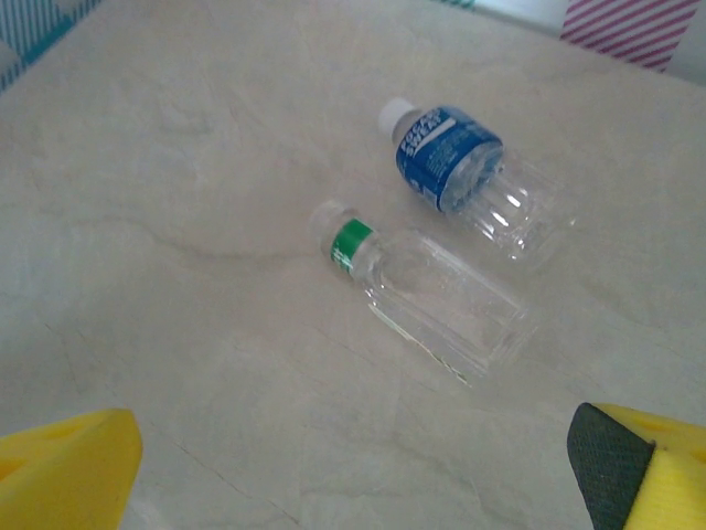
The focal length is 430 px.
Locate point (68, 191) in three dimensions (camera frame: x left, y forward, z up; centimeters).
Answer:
(29.0, 44.7, 7.8)

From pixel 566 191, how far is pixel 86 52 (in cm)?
57.7

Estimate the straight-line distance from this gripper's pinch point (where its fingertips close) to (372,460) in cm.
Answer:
20.5

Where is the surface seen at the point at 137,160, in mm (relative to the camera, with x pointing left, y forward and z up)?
(215, 439, 108)

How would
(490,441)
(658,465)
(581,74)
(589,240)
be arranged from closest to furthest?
1. (658,465)
2. (490,441)
3. (589,240)
4. (581,74)

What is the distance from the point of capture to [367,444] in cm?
28.1

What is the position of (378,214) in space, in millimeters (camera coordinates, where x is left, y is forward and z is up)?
(-25, 345, 41)

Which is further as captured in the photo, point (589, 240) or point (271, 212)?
point (271, 212)

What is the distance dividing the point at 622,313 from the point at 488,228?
100 millimetres

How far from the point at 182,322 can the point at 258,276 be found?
73 millimetres

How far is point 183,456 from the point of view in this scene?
30.8 cm

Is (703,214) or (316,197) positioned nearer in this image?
(703,214)

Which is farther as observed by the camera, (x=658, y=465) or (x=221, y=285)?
(x=221, y=285)

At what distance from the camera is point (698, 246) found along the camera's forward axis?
0.28m

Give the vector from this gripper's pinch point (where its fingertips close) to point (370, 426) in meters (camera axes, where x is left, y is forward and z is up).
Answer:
(-0.013, 0.192, -0.070)

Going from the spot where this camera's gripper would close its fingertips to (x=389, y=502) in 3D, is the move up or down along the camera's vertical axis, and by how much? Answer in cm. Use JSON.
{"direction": "down", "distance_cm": 11.0}

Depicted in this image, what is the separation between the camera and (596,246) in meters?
0.29

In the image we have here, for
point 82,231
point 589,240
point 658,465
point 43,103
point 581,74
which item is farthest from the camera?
point 43,103

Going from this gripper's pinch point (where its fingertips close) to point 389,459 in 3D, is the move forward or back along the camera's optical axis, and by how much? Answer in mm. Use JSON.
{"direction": "forward", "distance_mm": 182}

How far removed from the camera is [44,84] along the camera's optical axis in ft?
1.75

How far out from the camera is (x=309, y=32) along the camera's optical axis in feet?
1.48

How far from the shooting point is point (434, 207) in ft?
1.01

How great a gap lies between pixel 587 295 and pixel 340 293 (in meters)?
0.17

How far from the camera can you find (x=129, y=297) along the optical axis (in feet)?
1.23

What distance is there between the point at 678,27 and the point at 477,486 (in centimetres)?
34.8

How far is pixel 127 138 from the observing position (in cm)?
45.6

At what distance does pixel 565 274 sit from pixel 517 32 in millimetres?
231
